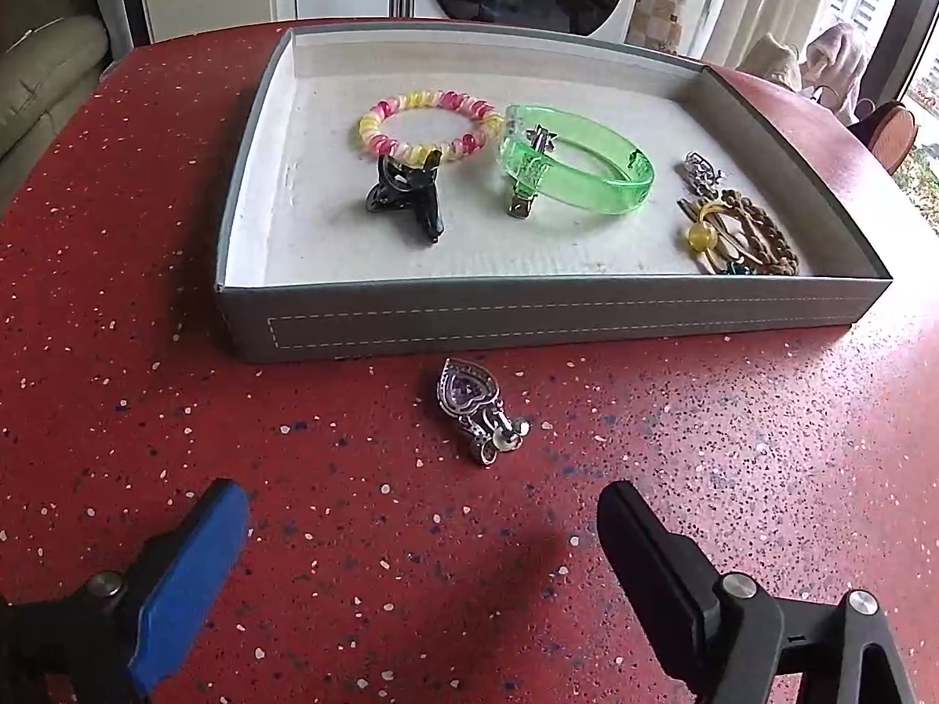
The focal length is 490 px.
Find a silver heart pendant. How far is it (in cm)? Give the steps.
Position in the image: (480, 409)
Opposite edges: (442, 365), (511, 451)
Apparent size = √((511 − 442)² + (451 − 365)²) = 110 px
Actual size ≈ 3.3 cm
Distance = focal length × actual size / apparent size = 490 × 3.3 / 110 = 14.7 cm
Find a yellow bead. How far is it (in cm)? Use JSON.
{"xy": [702, 237], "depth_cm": 18.3}
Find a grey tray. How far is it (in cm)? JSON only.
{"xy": [496, 319], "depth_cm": 14.1}
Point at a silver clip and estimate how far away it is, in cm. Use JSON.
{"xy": [704, 173], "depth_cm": 21.5}
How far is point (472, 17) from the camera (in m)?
0.992
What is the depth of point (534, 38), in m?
0.254
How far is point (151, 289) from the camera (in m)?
0.167
